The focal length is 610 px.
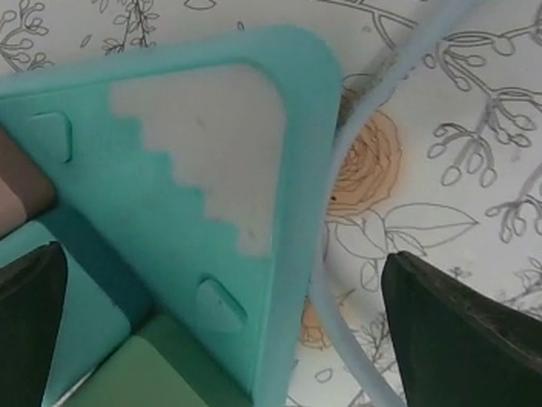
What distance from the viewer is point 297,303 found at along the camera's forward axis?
0.585ft

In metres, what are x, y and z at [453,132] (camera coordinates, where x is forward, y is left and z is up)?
(0.171, -0.051, 0.020)

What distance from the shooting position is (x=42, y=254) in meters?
0.136

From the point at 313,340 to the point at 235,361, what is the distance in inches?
1.78

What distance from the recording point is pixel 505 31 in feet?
0.525

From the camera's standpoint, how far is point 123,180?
15.6 centimetres

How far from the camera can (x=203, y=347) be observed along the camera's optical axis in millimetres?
168

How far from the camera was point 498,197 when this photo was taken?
17.3 centimetres

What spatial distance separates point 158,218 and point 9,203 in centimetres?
3.9

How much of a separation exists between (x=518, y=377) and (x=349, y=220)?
0.106 m

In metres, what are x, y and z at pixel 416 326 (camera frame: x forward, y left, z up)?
(0.128, -0.030, -0.025)

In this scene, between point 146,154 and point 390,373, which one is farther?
point 390,373

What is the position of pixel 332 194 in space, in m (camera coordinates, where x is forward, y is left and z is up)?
(0.187, -0.019, 0.003)

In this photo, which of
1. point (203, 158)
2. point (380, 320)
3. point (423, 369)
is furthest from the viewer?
point (380, 320)

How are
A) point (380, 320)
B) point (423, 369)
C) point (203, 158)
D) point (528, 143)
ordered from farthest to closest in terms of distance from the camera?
point (380, 320), point (528, 143), point (203, 158), point (423, 369)

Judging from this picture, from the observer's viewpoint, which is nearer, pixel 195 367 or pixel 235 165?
pixel 235 165

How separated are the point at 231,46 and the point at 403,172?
0.069 meters

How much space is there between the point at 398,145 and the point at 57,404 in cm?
11.5

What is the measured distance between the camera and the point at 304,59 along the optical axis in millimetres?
142

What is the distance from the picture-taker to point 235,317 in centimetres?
15.9

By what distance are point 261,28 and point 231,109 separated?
40 mm

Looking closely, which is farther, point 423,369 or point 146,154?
point 146,154

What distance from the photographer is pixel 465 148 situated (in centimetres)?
17.2
